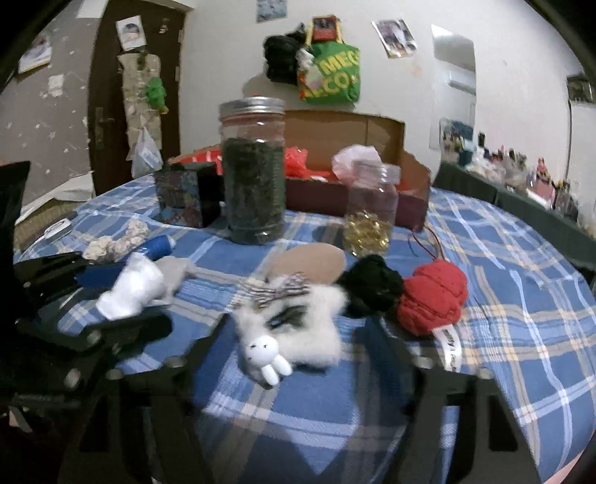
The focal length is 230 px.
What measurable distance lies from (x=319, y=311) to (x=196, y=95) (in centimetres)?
180.2

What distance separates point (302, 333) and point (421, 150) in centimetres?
140.7

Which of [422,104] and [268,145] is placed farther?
[422,104]

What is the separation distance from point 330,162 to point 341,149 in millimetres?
41

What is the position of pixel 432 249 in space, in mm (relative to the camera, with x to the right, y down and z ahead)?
(135, -9, 202)

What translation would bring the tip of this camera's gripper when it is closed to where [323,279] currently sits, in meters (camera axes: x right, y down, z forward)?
(0.014, -0.024, 0.010)

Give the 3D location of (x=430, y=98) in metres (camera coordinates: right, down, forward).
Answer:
(0.757, -0.926, 0.909)

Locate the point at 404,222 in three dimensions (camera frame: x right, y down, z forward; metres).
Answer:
(0.120, -0.040, 0.237)

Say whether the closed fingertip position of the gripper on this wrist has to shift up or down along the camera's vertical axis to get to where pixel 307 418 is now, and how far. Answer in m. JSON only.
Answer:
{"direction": "down", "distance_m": 0.031}

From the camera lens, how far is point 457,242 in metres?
0.224

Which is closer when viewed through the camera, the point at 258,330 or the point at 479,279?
the point at 258,330

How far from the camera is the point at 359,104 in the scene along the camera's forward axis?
1059 millimetres

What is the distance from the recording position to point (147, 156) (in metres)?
1.037

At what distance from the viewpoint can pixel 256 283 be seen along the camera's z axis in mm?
157

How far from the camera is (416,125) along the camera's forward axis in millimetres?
1030

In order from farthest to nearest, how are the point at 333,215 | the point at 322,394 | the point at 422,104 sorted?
the point at 422,104, the point at 333,215, the point at 322,394

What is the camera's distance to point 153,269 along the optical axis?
0.395 feet

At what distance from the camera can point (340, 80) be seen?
0.897 m

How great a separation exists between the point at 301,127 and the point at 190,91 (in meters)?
1.451

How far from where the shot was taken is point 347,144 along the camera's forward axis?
1.416 ft

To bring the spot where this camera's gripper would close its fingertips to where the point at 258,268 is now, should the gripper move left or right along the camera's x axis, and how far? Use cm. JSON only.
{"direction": "left", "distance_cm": 3.2}

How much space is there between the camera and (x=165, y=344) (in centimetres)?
10.6

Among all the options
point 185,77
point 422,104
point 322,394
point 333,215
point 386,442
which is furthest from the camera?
point 185,77

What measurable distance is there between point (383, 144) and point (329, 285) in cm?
40.7

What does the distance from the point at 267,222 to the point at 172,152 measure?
66.08 inches

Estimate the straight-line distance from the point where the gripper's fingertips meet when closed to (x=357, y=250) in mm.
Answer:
88

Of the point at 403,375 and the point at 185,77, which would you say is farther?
the point at 185,77
